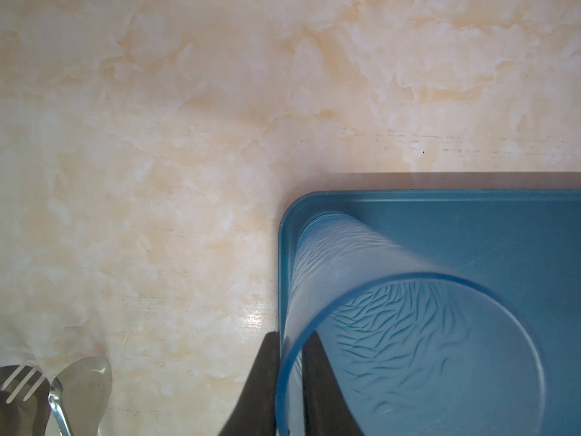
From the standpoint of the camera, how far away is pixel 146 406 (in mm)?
255

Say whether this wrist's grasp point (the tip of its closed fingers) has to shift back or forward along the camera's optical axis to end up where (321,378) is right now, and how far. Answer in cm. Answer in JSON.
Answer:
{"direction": "back", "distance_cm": 2.6}

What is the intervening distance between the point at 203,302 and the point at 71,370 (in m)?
0.112

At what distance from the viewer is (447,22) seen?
184 millimetres

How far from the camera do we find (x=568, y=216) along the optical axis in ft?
0.673

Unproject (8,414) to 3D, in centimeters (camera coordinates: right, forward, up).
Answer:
(-25.0, 22.2, -16.2)

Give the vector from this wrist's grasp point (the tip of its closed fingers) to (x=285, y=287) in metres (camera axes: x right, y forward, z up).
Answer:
(-0.003, 0.124, -0.010)

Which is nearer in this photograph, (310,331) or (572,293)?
(310,331)

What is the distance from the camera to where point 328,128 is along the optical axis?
200 mm

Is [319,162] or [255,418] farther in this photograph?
[319,162]

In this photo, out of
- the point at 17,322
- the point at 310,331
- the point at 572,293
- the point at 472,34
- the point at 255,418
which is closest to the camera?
the point at 255,418

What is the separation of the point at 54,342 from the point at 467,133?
421 millimetres

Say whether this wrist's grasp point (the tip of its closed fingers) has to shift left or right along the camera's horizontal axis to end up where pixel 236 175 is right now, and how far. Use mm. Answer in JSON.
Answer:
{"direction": "left", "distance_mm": 45}

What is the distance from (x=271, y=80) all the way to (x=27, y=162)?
22.4 centimetres

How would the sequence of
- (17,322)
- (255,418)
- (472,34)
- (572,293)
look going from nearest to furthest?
(255,418)
(472,34)
(572,293)
(17,322)

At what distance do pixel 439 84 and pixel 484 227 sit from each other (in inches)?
4.64

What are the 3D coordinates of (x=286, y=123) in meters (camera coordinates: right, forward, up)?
(-0.003, 0.200, 0.074)

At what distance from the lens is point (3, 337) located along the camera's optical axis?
24.3 cm

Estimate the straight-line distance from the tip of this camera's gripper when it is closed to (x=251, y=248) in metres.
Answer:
0.131

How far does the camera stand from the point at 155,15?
0.613 ft

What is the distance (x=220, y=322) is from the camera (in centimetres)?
23.6

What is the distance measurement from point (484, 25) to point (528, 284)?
0.205 m

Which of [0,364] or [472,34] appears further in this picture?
[0,364]

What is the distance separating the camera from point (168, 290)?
23.0 cm

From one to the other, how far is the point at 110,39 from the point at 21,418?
324 millimetres

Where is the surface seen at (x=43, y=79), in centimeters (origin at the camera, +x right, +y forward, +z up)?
(-20.7, 19.7, 10.8)

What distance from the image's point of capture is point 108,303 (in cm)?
23.4
